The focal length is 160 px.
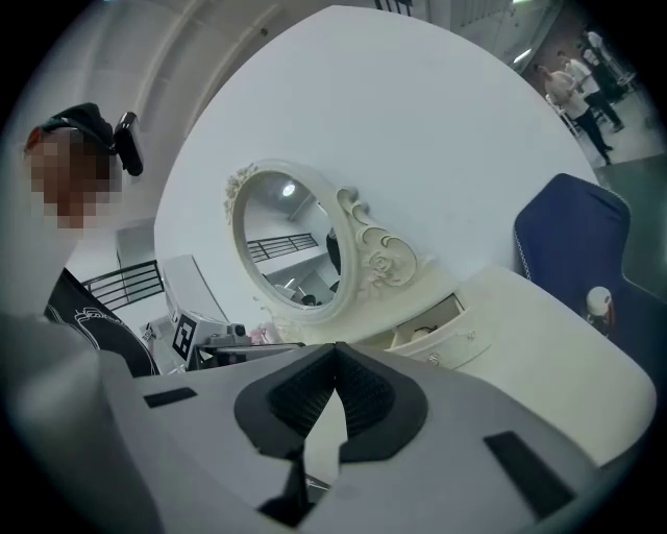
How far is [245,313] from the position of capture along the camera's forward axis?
846 mm

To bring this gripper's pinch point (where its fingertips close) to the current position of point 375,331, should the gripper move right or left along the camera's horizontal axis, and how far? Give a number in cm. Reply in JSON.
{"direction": "right", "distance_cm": 10.1}

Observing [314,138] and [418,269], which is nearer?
[418,269]

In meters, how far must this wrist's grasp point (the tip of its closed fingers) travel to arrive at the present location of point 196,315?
0.178

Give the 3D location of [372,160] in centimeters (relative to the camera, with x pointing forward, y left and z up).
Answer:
(39.3, -11.0, 30.0)

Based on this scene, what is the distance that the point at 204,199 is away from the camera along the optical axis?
789 millimetres

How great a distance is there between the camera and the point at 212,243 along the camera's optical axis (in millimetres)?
850

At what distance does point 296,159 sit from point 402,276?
0.508 metres

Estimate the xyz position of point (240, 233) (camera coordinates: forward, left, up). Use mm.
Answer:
(670, 438, 153)

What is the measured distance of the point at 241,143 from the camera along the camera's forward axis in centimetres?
54.9

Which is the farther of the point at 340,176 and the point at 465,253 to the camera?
the point at 340,176

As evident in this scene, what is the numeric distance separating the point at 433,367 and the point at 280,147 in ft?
2.241

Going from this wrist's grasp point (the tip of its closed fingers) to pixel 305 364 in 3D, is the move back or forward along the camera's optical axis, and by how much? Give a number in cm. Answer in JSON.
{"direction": "back", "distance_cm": 3.0}

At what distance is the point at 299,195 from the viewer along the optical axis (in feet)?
1.647

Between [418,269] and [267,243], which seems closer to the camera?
[418,269]

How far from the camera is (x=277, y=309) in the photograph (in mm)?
635

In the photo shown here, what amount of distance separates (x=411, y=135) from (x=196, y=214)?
130.4 cm

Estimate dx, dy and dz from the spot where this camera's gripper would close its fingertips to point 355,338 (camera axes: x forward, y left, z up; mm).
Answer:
(264, -62, -128)

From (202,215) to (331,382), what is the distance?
121.1cm

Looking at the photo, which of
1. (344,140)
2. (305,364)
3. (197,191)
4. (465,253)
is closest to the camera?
(305,364)

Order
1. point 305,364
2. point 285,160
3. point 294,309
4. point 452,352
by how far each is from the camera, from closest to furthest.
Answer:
point 305,364, point 452,352, point 285,160, point 294,309

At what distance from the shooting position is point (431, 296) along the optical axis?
0.884 feet

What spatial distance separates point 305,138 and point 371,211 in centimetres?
34.1

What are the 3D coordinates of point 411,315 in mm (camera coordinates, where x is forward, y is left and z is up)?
(282, -150, -97)

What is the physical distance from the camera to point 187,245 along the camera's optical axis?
1.098 m

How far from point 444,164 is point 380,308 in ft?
1.423

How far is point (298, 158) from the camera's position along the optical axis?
0.470 meters
